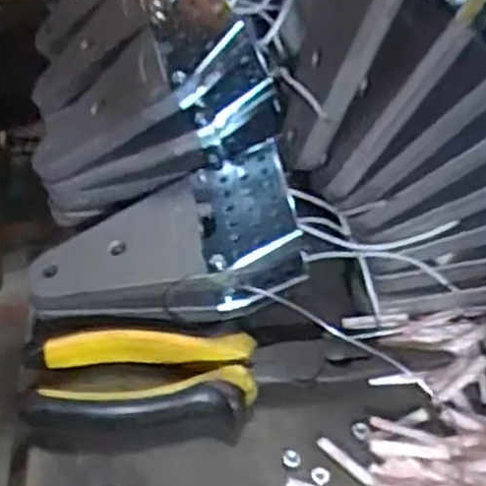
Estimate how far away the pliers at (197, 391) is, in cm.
32.3
